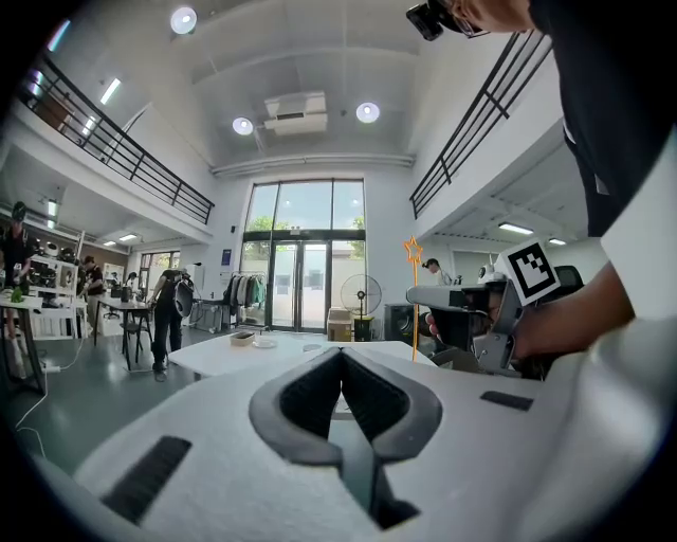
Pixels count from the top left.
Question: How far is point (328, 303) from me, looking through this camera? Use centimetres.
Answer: About 414.1 centimetres.

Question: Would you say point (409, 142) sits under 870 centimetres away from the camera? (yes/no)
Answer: Yes.

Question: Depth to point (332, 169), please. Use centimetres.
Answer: The camera is 435.9 centimetres from point (332, 169).

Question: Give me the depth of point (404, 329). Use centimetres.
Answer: About 306.1 centimetres from the camera.

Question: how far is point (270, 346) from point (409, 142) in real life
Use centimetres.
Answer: I get 540.2 centimetres.

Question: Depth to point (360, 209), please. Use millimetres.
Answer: 4490 millimetres, roughly.

